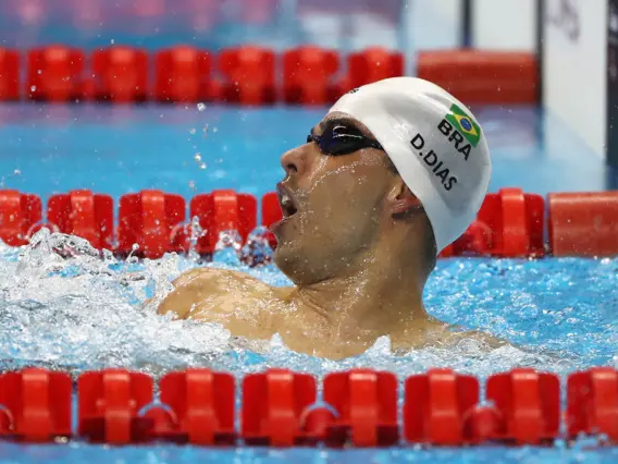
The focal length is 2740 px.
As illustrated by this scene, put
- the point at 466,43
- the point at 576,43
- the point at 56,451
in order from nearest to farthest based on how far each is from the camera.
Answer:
the point at 56,451 < the point at 576,43 < the point at 466,43

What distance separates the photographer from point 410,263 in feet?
19.4

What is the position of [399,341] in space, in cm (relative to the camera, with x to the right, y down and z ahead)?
(20, 24, 588)

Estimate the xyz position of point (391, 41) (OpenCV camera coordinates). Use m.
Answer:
(0.50, -1.15, 16.62)

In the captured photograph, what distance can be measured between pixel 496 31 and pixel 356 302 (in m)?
9.91

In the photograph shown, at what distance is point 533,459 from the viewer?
5.45 m

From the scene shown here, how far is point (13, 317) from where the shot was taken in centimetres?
623

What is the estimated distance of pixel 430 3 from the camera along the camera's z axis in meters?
19.9

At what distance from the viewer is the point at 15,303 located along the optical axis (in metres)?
6.35

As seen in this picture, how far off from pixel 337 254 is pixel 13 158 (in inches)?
210

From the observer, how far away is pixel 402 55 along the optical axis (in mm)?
14154

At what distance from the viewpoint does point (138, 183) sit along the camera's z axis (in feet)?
34.0

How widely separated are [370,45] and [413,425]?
10.8m

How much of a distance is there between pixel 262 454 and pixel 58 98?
7.81 m

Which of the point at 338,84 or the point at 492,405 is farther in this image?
the point at 338,84

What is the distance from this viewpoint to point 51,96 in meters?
13.2

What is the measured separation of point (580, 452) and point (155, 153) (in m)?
6.01

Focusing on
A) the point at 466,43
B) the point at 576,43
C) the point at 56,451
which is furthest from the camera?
the point at 466,43

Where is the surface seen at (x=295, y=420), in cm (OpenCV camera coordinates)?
(-3, 39, 559)

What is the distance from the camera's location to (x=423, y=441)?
18.4 ft

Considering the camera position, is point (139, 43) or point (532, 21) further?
point (139, 43)

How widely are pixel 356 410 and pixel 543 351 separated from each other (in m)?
0.87

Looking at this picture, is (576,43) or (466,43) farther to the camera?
(466,43)
